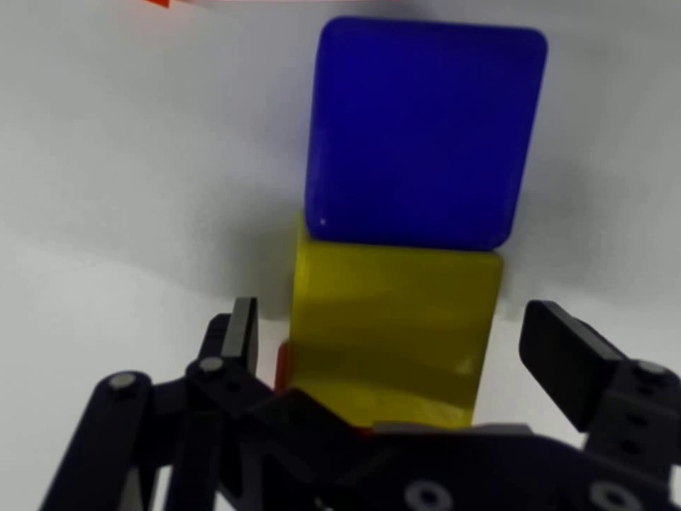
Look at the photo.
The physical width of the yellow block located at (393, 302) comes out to 0.049 meters.
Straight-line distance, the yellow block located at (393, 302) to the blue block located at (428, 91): 0.049 meters.
